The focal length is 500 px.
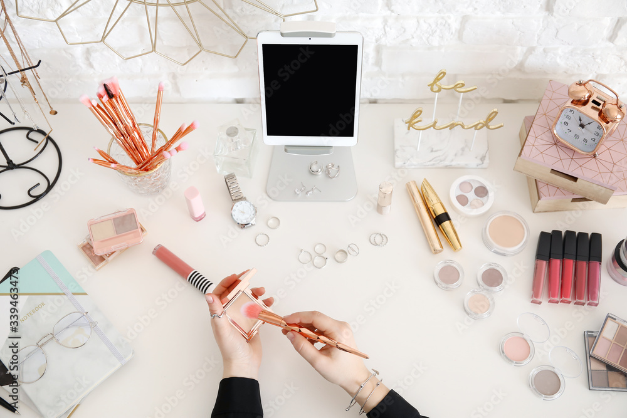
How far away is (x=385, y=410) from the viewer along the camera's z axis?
0.88 m

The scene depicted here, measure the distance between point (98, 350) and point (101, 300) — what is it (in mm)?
108

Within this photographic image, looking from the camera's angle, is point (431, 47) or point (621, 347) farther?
point (431, 47)

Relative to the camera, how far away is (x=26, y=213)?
112 cm

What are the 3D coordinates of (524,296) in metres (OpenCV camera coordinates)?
(0.43, 0.18, 1.01)

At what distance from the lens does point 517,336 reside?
3.18 ft

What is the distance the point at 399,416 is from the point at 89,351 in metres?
0.59

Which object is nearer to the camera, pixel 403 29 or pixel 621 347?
pixel 621 347

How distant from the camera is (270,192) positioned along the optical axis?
114 centimetres

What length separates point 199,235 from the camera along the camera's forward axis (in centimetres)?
110

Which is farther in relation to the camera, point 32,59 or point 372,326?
point 32,59

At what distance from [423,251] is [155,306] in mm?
572

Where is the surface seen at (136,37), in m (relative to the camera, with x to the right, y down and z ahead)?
(-0.41, -0.39, 1.14)

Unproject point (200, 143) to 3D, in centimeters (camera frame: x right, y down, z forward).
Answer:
(-28, -16, 122)

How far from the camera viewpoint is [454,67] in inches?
46.9

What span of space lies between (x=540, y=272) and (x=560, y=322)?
0.10 m

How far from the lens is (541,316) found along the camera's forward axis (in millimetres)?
988

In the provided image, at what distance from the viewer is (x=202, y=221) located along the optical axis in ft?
3.67

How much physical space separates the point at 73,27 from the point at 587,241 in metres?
1.22

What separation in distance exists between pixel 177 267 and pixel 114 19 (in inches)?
22.5

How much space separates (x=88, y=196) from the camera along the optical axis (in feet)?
3.76
